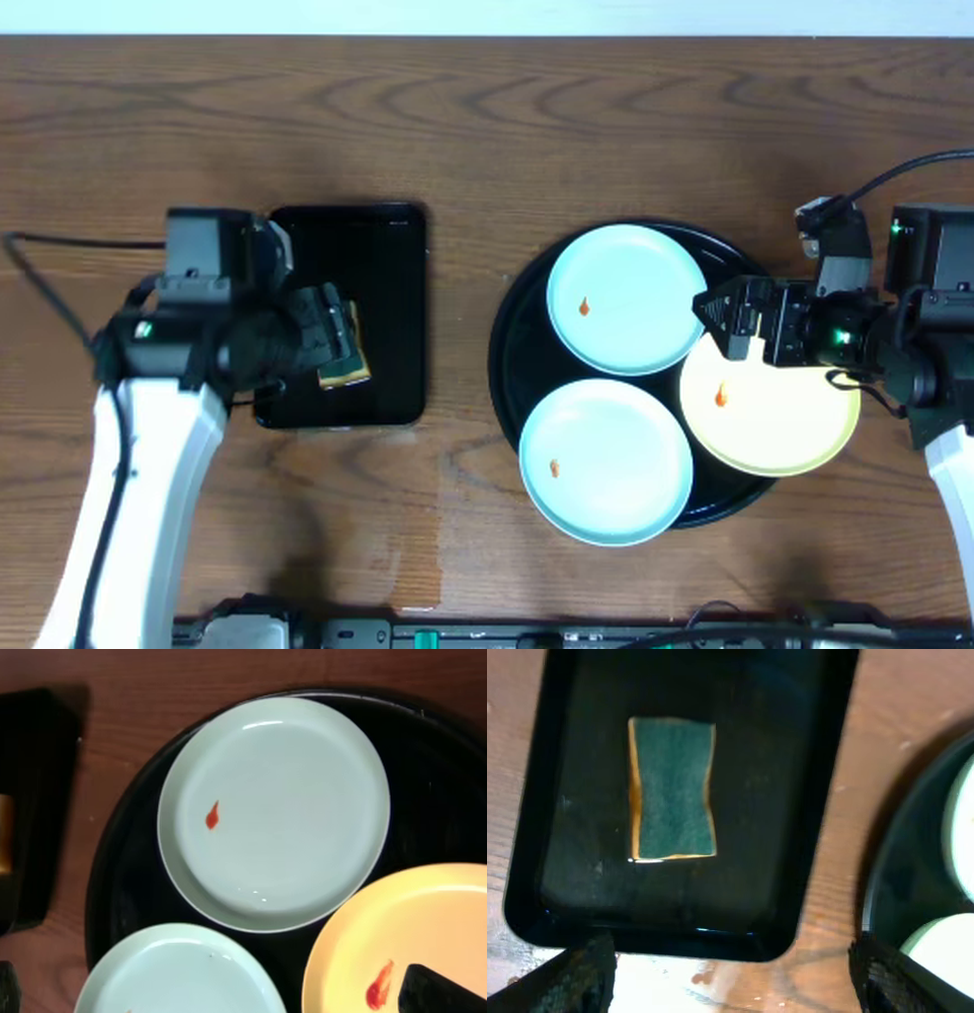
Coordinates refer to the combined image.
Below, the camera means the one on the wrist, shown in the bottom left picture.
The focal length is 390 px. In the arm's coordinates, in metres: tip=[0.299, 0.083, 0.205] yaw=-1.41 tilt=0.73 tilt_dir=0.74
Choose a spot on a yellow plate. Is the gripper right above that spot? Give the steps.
Yellow plate: pixel (446, 941)
Spot straight below the gripper: (330, 948)
Offset right in the picture ≈ 0.071 m
Offset up in the picture ≈ 0.006 m
Picture right, in the arm's axes = (cos(yaw), sin(yaw)) = (cos(-1.41), sin(-1.41)) = (0.160, -0.987)
Picture up, in the arm's axes = (-sin(yaw), cos(yaw)) = (0.987, 0.160)
Move = offset right × picture right + offset up × picture up = 0.071 × (0.160, -0.987) + 0.006 × (0.987, 0.160) = (0.017, -0.069) m
Target = tip + move = (0.299, 0.083) + (0.017, -0.069) = (0.316, 0.014) m
Length of the move = √(0.017² + (-0.069)²) = 0.071 m
Lined up (within 0.02 m)? 0.071 ≥ 0.02, so no
